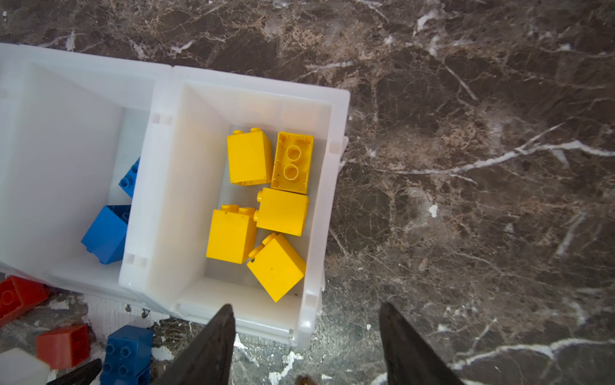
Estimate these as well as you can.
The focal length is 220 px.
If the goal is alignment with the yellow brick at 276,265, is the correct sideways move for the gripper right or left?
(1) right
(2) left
2
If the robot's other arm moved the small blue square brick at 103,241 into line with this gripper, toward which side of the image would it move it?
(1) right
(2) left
1
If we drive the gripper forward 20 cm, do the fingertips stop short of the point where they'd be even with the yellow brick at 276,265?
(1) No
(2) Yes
1
